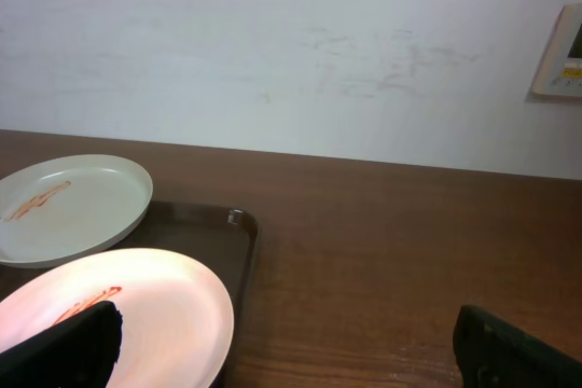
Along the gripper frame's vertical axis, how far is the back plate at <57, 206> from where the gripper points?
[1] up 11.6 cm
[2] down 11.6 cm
2
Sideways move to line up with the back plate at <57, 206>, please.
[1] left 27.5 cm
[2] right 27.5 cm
1
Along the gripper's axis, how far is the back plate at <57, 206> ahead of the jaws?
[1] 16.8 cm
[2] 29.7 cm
2
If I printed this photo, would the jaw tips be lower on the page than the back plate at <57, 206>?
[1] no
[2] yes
2
